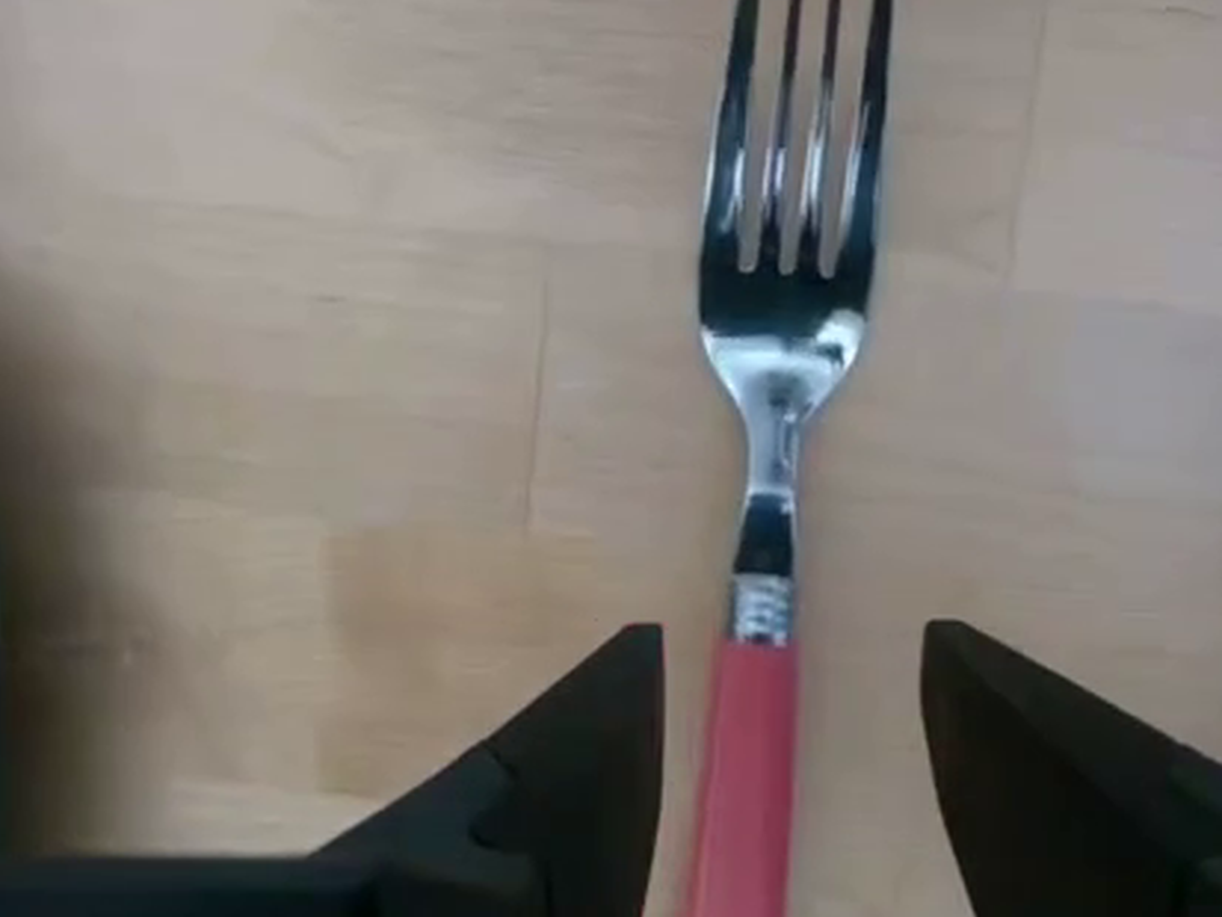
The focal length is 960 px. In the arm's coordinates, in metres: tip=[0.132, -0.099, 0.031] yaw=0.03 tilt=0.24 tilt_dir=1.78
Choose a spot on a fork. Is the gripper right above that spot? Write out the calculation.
Fork: pixel (770, 465)
Going straight down, the gripper lands at: (777, 598)
Offset right in the image ≈ 0.000 m
Offset up in the image ≈ 0.019 m
Image right, in the arm's axes = (cos(yaw), sin(yaw)) = (cos(0.03), sin(0.03)) = (1.000, 0.030)
Image up, in the arm's axes = (-sin(yaw), cos(yaw)) = (-0.030, 1.000)
Move = offset right * image right + offset up * image up = 0.000 * (1.000, 0.030) + 0.019 * (-0.030, 1.000) = (-0.001, 0.019) m
Goal = tip + move = (0.132, -0.099) + (-0.001, 0.019) = (0.131, -0.080) m
Length of the move = sqrt((-0.001)^2 + 0.019^2) = 0.019 m
Lined up (within 0.02 m)? 0.019 < 0.02, so yes
